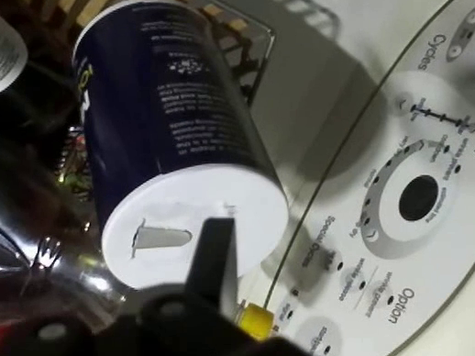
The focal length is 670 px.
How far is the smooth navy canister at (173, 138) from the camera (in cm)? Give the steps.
Actual size ~ 8.0 cm
Edges: (86, 152), (254, 126)
Size in the image = sqrt((254 - 86)**2 + (152 - 126)**2) = 170 px
Depth = focal length * actual size / size in the image = 670 * 8.0 / 170 = 31.5 cm
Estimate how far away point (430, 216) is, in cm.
44.5
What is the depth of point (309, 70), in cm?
50.6
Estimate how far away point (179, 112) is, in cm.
30.2
